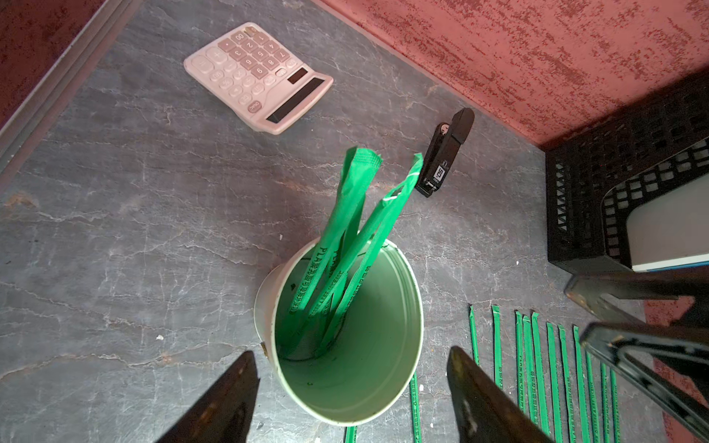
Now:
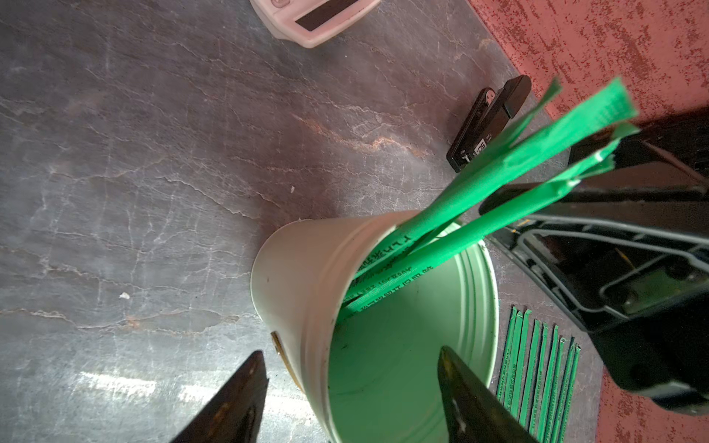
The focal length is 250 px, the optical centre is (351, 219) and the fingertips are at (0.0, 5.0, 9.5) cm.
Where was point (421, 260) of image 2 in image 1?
[343, 263]
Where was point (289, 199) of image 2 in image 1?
[279, 245]
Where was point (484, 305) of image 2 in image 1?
[412, 295]
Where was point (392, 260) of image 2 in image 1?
[331, 270]
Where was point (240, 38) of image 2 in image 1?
[231, 137]
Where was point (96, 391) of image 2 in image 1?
[142, 416]
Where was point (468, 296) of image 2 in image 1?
[404, 291]
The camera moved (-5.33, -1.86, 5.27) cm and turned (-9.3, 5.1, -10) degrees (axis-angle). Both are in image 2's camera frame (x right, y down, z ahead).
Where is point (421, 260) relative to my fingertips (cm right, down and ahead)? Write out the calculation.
Match in image 1: (343, 263)
Lens distortion: small
Without the rotation = (343, 263) rotated by (9.3, -5.1, 10) degrees = (317, 218)
Disparity in x = 317 − 421 = -104 px
Pixels from centre = 317 − 351 = -34 px
Depth = (focal length × move right − pixels from centre × move ahead) ÷ disparity = (250 × (-5.33) − (-34) × 5.27) ÷ (-104) = (-1332.5 − (-179.18)) ÷ (-104) = -1153.32 ÷ (-104) = 11.1 cm
Right of the camera = (x − centre x) × depth ÷ focal length = (421 − 351) × 11.1 ÷ 250 = 3.1 cm
Down from the camera = (y − centre y) × depth ÷ focal length = (260 − 219) × 11.1 ÷ 250 = 1.8 cm
Offset = (right, down, depth) − fingertips = (3.1, 1.8, 11.1) − (0.0, 5.0, 9.5) = (3.1, -3.2, 1.6) cm
Would the fingertips close on that exact spot? no
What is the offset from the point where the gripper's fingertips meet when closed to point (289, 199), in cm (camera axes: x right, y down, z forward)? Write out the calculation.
Match in image 1: (279, 245)
Lens distortion: small
Without the rotation = (279, 245) rotated by (9.3, -5.1, 10) degrees = (254, 189)
Disparity in x = 254 − 289 = -35 px
Pixels from centre = 254 − 351 = -97 px
Depth = (focal length × move right − pixels from centre × move ahead) ÷ disparity = (250 × (-5.33) − (-97) × 5.27) ÷ (-35) = (-1332.5 − (-511.19)) ÷ (-35) = -821.31 ÷ (-35) = 23.5 cm
Right of the camera = (x − centre x) × depth ÷ focal length = (289 − 351) × 23.5 ÷ 250 = -5.8 cm
Down from the camera = (y − centre y) × depth ÷ focal length = (199 − 219) × 23.5 ÷ 250 = -1.9 cm
Offset = (right, down, depth) − fingertips = (-5.8, -1.9, 23.5) − (0.0, 5.0, 9.5) = (-5.8, -6.9, 14.0) cm
Would the fingertips close on that exact spot? no
